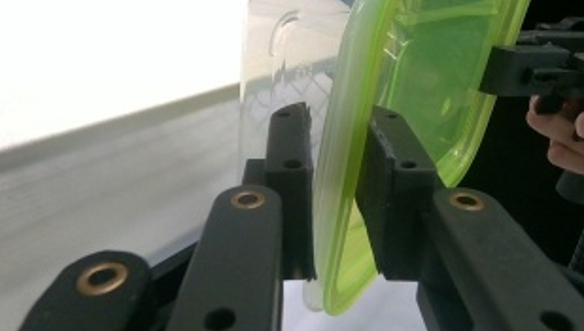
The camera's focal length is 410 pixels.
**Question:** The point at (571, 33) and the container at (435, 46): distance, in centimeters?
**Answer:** 10.7

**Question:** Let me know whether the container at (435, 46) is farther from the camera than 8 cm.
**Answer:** Yes

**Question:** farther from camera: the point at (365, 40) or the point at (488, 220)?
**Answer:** point at (365, 40)

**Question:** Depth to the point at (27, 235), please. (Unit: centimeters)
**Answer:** 31.3

